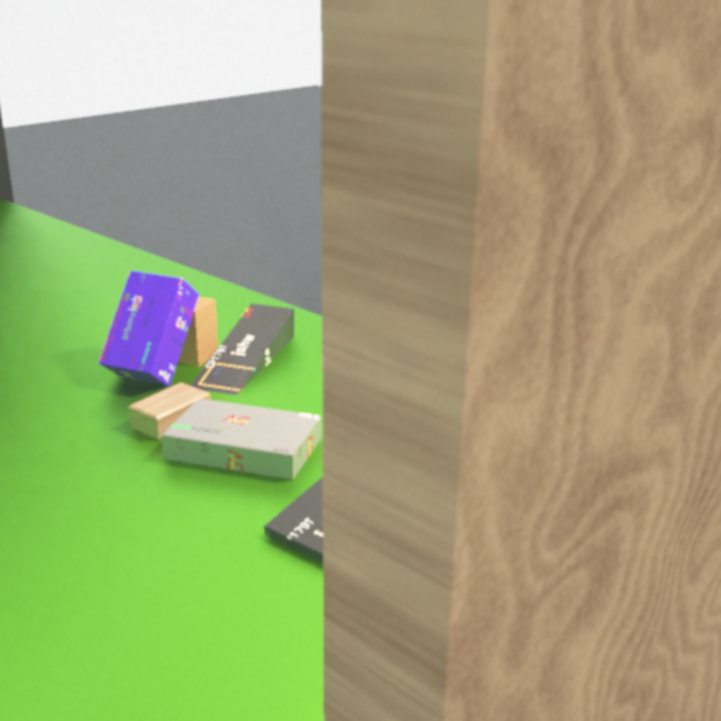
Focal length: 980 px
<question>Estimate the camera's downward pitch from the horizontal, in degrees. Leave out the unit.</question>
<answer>24</answer>
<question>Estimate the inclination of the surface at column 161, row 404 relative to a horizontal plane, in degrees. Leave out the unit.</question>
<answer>0</answer>
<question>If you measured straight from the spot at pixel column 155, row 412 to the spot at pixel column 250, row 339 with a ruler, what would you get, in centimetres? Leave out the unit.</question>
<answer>17</answer>
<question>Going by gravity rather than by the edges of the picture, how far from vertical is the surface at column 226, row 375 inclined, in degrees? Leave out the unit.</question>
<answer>78</answer>
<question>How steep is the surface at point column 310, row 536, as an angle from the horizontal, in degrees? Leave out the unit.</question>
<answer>10</answer>
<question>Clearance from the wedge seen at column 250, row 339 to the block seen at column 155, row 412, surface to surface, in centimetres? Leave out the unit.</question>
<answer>3</answer>
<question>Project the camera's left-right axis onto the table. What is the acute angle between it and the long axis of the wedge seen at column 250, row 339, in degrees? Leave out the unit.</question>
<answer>73</answer>
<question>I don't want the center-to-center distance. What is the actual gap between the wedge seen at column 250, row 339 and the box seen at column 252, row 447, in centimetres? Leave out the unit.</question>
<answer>5</answer>
